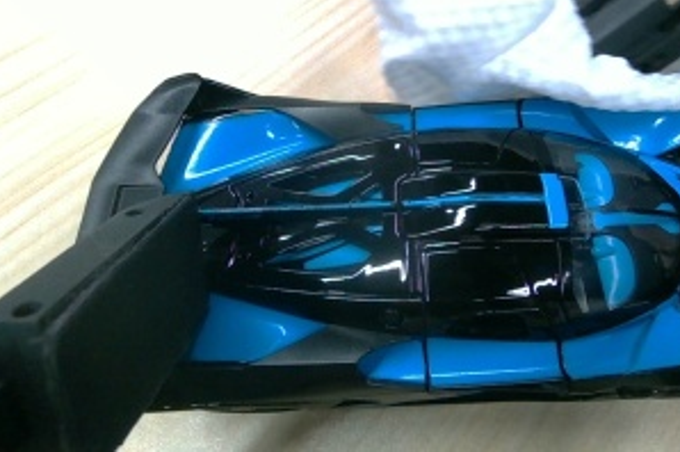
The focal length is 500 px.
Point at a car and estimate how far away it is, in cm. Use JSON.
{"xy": [446, 240], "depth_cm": 8.5}
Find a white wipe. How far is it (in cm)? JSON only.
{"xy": [484, 35], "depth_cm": 10.6}
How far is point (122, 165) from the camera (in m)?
0.09
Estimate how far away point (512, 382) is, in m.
0.09
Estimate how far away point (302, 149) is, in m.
0.10
